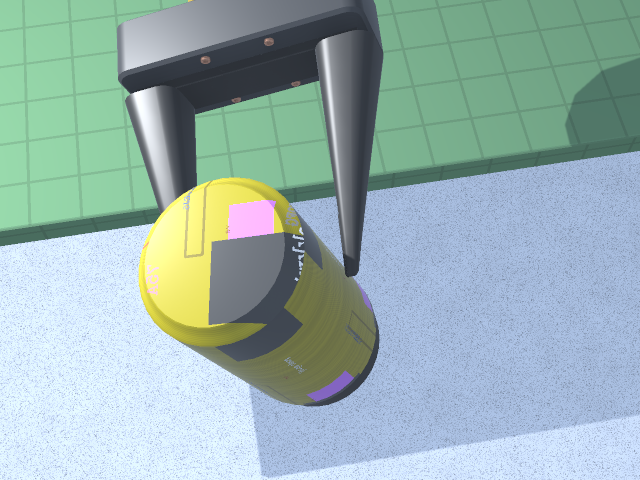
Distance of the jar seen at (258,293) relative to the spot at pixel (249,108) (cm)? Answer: The distance is about 55.0 centimeters.
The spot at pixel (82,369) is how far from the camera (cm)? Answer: That's 153.6 centimeters.
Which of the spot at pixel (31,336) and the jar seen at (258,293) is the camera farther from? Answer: The spot at pixel (31,336) is farther.
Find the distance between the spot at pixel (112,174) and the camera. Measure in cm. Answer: Approximately 86.2 centimeters.
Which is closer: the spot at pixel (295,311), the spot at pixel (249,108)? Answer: That would be the spot at pixel (295,311).
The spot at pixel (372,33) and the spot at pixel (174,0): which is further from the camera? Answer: The spot at pixel (174,0), I'd say.
